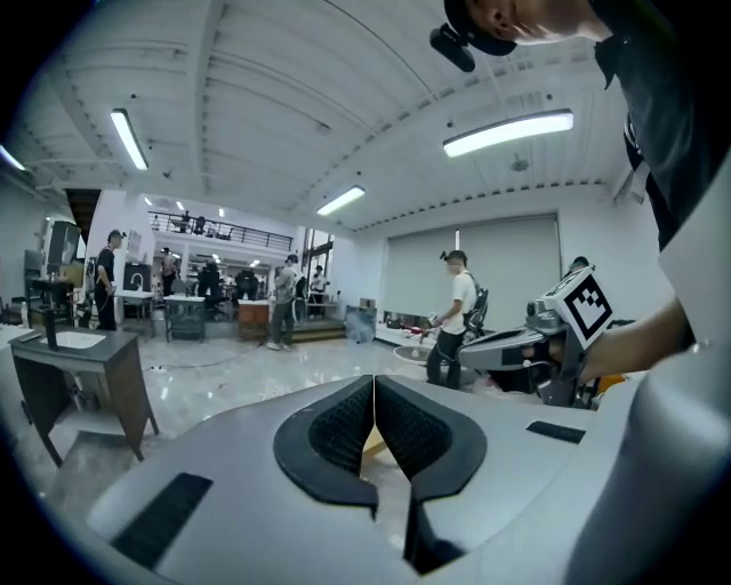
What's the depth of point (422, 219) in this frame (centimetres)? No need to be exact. 337
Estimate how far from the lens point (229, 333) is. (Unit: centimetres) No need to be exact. 288
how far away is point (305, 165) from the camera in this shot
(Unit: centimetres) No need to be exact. 211
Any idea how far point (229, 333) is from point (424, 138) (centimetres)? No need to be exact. 451
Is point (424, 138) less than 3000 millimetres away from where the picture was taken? Yes.
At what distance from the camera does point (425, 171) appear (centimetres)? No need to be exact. 211
